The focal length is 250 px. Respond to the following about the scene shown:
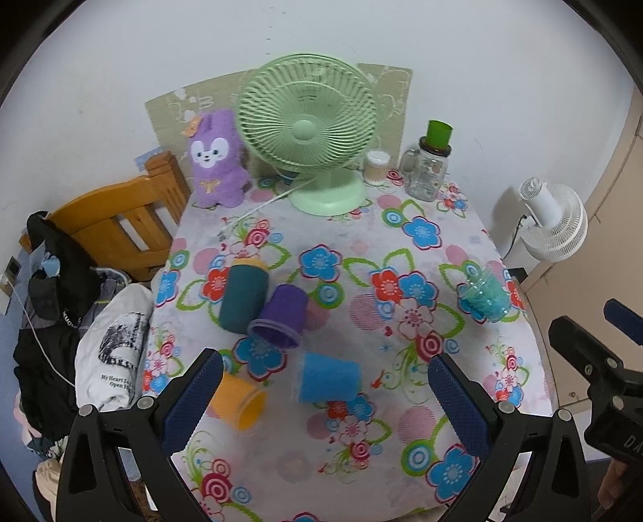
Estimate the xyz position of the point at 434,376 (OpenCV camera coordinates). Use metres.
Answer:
(0.053, 0.046, 0.103)

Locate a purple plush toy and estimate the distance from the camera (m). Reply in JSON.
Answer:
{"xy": [217, 161], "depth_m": 0.443}

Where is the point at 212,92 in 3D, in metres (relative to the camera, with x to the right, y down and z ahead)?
(-0.239, -0.403, 0.378)

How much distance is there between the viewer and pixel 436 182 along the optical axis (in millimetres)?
479

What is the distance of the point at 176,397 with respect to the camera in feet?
0.228

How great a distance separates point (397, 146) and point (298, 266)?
1.357 feet

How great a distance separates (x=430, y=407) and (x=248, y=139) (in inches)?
19.78

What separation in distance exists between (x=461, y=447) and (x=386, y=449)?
0.120 m

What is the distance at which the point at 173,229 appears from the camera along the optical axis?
0.674 metres

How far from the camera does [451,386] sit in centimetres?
8.6

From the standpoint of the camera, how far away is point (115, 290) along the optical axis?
686 millimetres

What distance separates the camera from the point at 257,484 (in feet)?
0.809

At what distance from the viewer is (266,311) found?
32.5 centimetres

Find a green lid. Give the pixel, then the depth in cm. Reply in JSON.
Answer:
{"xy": [439, 135], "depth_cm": 39.8}

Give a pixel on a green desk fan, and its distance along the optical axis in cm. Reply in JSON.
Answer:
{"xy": [312, 133], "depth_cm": 30.7}

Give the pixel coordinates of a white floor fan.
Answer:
(553, 225)

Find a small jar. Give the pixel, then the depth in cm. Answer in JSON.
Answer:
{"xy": [377, 168], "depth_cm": 52.4}

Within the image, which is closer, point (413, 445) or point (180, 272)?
point (413, 445)

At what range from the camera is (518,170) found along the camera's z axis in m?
0.595

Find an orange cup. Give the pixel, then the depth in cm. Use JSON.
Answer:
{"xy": [240, 404], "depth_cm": 24.8}

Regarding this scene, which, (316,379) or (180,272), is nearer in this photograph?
(316,379)

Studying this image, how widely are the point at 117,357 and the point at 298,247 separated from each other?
1.648ft

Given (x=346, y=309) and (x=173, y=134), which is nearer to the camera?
(x=346, y=309)
